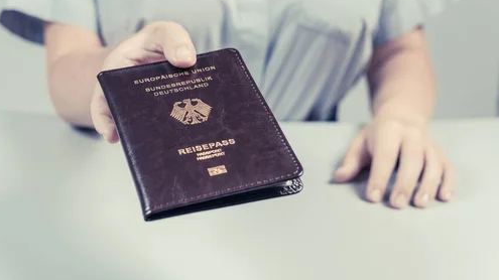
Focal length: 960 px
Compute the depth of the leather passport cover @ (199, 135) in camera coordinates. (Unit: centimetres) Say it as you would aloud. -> Sixty-two centimetres.
